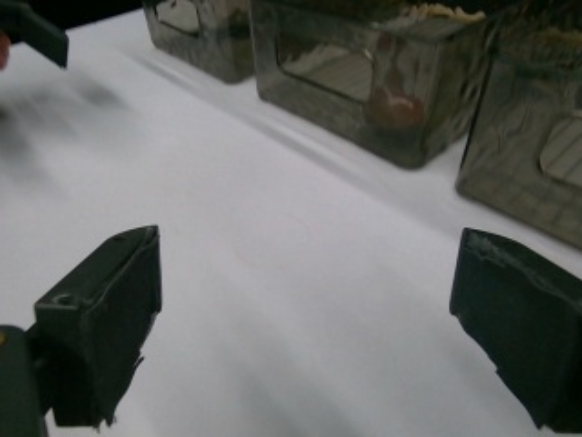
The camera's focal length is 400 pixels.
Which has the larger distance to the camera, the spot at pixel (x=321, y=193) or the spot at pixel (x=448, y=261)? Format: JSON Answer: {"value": "spot at pixel (x=321, y=193)"}
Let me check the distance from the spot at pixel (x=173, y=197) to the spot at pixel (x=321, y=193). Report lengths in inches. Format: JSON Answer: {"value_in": 3.4}
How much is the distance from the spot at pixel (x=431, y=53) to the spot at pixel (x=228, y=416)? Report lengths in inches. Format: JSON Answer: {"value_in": 7.1}
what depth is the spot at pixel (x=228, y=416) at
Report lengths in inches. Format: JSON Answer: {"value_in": 5.5}
